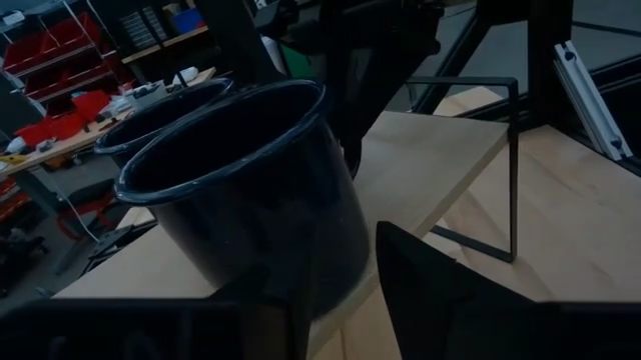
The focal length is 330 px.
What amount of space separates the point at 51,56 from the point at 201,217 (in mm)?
4778

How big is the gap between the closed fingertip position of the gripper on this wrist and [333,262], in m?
0.04

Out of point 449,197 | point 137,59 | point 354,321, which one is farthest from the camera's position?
point 137,59

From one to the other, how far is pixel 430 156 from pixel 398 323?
16.3 centimetres

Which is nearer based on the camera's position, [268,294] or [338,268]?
[268,294]

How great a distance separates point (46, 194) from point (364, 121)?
3.03 meters

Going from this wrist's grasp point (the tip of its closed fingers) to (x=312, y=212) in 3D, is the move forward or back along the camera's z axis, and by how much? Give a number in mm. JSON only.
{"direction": "forward", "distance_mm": 19}

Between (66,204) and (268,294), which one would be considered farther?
(66,204)

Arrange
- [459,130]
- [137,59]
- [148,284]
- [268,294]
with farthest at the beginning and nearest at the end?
[137,59]
[459,130]
[148,284]
[268,294]

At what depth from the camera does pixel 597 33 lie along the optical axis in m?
2.43

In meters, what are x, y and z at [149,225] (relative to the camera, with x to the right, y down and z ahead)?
(-0.308, 0.076, 0.575)

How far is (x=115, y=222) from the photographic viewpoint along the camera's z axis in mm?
2488

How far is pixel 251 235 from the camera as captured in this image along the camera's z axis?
0.12 meters

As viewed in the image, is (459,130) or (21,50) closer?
(459,130)

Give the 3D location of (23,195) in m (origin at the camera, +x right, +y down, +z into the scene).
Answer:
(-2.905, 0.121, 3.116)

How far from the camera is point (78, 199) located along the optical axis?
2.43 metres

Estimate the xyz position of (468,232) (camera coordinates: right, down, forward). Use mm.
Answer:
(157, 53, 348)

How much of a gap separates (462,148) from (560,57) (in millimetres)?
282

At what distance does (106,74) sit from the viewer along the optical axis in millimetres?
3641

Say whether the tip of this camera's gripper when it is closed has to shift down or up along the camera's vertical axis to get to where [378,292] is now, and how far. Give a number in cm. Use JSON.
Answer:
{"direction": "down", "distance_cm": 9.1}

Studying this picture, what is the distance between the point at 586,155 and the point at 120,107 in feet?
7.74

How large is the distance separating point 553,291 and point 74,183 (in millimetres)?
3963

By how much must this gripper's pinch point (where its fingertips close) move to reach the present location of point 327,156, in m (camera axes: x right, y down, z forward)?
(-0.008, -0.030, 0.020)

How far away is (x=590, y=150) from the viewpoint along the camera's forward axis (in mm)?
383

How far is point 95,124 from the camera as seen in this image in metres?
2.06

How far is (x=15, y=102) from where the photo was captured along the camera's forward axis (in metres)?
3.70

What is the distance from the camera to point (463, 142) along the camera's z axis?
22.9 centimetres
